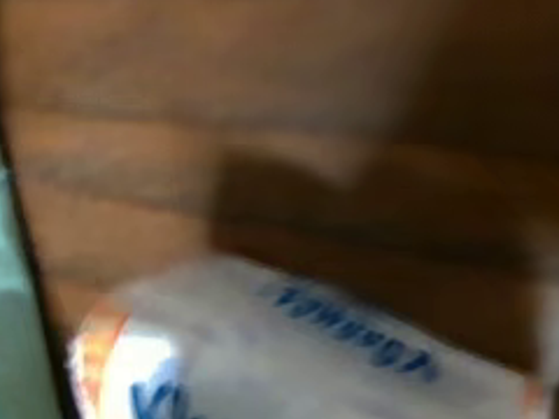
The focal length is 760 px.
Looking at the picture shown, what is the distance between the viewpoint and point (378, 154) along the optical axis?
0.10 metres

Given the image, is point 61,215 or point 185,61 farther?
point 61,215

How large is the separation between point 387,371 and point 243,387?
1.7cm

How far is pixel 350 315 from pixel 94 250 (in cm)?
5.2

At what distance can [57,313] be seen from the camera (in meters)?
0.14

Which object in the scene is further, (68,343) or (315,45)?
(68,343)

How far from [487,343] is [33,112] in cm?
8.1

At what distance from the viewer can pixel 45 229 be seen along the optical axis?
134 millimetres

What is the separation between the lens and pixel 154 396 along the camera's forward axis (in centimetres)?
8.8

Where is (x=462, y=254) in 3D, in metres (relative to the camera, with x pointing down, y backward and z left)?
(0.006, -0.096, -0.023)

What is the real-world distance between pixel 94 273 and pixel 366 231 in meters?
0.05

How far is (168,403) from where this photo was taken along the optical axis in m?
0.09

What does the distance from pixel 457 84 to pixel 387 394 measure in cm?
3.7

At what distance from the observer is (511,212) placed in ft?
0.30

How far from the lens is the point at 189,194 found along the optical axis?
0.379 feet

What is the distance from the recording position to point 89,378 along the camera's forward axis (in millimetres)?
95

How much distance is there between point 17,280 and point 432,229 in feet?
0.25

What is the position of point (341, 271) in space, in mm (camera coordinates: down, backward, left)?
(9, -106, -9)

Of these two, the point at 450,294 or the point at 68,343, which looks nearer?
the point at 450,294

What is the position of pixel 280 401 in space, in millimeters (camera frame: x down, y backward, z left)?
(21, -83, 0)

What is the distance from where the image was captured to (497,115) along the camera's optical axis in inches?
3.48
